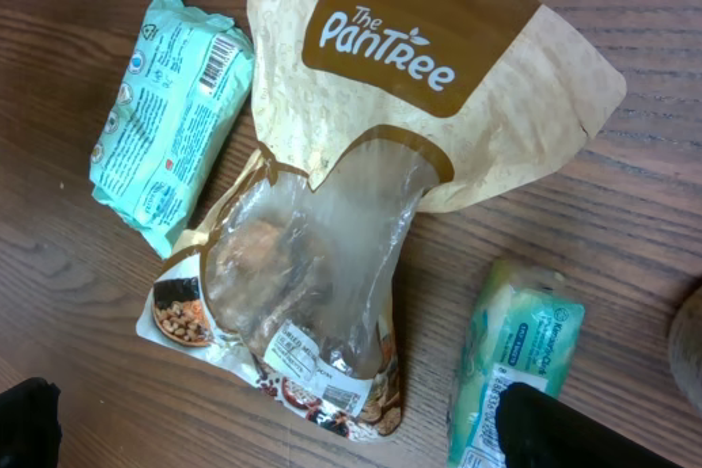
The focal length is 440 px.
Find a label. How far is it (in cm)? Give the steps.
Pixel: (420, 48)
Edge pixels: (303, 58), (499, 58)
Apparent size = 499 − 303 = 196 px
Physical size ≈ 6.9 cm
Distance = focal length × physical size / apparent size = 440 × 6.9 / 196 = 15.5 cm
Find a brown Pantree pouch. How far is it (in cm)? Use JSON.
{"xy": [432, 101], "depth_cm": 13.9}
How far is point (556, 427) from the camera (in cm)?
7.6
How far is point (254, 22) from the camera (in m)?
0.19
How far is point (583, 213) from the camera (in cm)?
17.3
